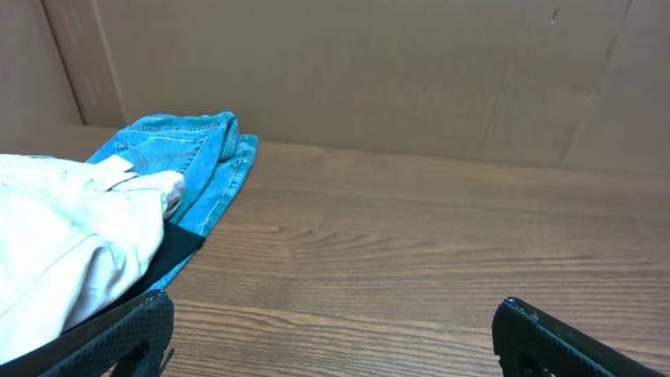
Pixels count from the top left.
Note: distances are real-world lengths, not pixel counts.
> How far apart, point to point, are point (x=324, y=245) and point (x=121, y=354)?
Straight line: 12.2 inches.
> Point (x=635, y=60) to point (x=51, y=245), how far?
They're about 29.9 inches apart.
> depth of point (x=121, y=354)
It's roughly 2.9 inches from the lens.
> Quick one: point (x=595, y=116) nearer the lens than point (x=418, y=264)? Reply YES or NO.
NO.
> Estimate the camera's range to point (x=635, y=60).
Point (x=635, y=60) sits about 20.3 inches away.
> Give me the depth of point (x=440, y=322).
Looks like 11.8 inches.
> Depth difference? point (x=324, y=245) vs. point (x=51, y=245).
About 5.2 inches further away.
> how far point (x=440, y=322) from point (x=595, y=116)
My estimate is 19.4 inches.
